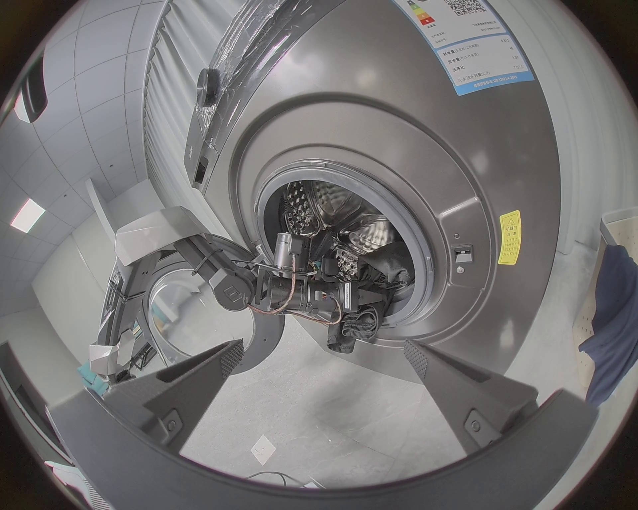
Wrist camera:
Depth estimate for the point at [424, 208], please. Give it in centimeters. A rough figure will do. Answer in JSON.
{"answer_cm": 15}
Compute the norm of the vector from the point at [424, 208] to the point at [308, 134]. Give it in centimeters. A rough figure will do. Answer in JSON.
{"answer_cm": 14}
Range to the point at [357, 384]? Give it in centimeters. A rough figure will do. Answer in JSON.
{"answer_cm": 49}
How distant is the point at [452, 169] from the point at [357, 384]? Give it in centimeters. A rough figure will do. Answer in JSON.
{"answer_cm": 64}
How much extra depth does the point at [316, 240] have over the point at [434, 179]? Give it in centimeters. A rough figure will do. Answer in JSON.
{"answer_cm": 47}
Camera distance of the point at [308, 134]? Give it in centimeters. A rough figure will do. Answer in JSON.
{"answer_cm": 16}
What's the depth of the point at [273, 294] in this frame? Give it in centimeters. A rough figure will do. Answer in JSON.
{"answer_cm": 24}
I'd like the distance from the camera to the point at [452, 169]. Give it in centimeters. A rough figure will do. Answer in JSON.
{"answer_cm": 11}
